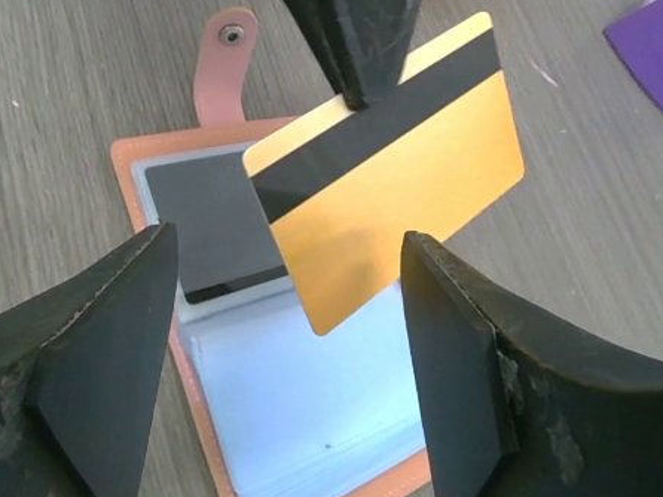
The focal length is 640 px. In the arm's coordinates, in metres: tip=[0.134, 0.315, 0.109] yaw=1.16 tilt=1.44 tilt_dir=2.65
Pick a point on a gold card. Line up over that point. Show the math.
Gold card: pixel (397, 198)
Going straight down, the gripper lands at: (281, 243)
Offset right in the picture ≈ 0.028 m
Offset up in the picture ≈ 0.014 m
Picture right, in the arm's axes = (cos(yaw), sin(yaw)) = (cos(1.16), sin(1.16)) = (0.399, 0.917)
Picture up, in the arm's axes = (-sin(yaw), cos(yaw)) = (-0.917, 0.399)
Move = offset right × picture right + offset up × picture up = 0.028 × (0.399, 0.917) + 0.014 × (-0.917, 0.399) = (-0.002, 0.031) m
Target = tip + move = (0.134, 0.315) + (-0.002, 0.031) = (0.132, 0.346) m
Distance to move = √((-0.002)² + 0.031²) = 0.031 m
Lined up already (within 0.02 m)? 0.031 ≥ 0.02, so no
